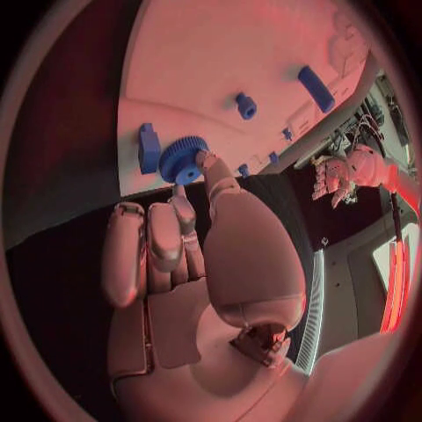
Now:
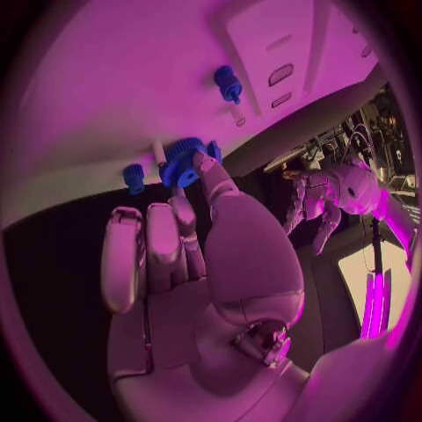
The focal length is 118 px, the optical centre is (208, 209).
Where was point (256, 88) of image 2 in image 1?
[294, 131]
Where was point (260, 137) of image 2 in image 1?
[294, 144]
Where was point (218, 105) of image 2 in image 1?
[280, 138]
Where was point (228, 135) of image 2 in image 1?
[280, 148]
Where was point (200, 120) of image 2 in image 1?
[273, 144]
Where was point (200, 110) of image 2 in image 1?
[274, 141]
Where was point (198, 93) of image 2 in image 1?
[276, 136]
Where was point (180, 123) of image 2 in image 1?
[267, 146]
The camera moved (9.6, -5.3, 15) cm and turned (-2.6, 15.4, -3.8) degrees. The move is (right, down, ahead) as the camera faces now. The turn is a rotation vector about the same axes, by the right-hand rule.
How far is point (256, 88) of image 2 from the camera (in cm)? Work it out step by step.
Same point in image 1: (294, 131)
Lens distortion: too large to triangulate
Depth: about 6.9 cm
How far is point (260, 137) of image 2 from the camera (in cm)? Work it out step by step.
Same point in image 1: (294, 144)
Lens distortion: too large to triangulate
Depth: about 19.2 cm
